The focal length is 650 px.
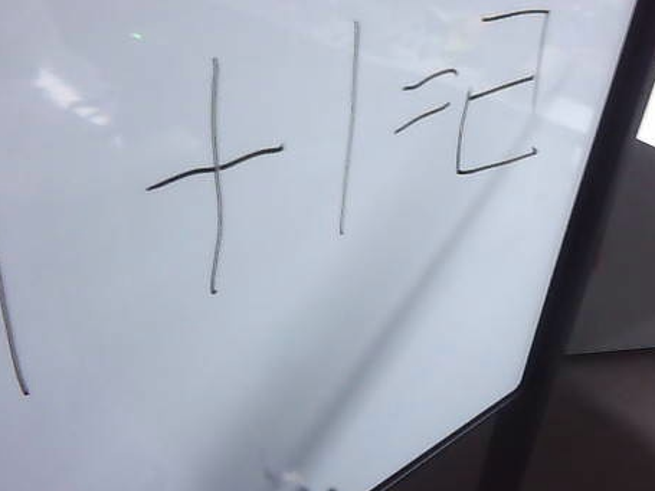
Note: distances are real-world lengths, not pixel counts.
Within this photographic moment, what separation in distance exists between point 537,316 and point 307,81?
369 mm

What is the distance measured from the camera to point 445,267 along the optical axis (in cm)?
42.6

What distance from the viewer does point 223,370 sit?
13.20 inches

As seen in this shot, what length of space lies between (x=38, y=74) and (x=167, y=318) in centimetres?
12.1

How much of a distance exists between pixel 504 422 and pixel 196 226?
0.493 m

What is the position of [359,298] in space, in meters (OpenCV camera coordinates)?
(0.018, 0.031, 0.380)

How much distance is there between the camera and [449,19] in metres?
0.321

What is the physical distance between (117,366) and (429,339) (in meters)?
0.233

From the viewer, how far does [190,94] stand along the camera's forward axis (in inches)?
9.89

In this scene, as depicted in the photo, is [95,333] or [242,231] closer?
[95,333]

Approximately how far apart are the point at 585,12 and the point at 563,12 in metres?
0.024

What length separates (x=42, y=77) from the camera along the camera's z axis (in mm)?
215

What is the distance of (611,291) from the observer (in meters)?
1.522

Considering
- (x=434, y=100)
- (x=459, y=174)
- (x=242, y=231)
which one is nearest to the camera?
(x=242, y=231)

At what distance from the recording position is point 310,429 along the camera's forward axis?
41.1cm

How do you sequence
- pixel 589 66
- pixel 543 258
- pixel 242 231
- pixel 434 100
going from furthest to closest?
pixel 543 258
pixel 589 66
pixel 434 100
pixel 242 231

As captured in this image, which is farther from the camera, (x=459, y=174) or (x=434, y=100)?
(x=459, y=174)

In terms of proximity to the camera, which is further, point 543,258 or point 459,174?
point 543,258

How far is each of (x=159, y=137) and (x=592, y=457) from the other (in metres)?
1.406

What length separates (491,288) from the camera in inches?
18.99

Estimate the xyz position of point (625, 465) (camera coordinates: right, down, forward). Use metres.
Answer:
(0.646, 0.479, 1.377)

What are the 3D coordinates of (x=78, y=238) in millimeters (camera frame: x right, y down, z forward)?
(-91, -3, 250)

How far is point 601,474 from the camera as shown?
135.8 cm
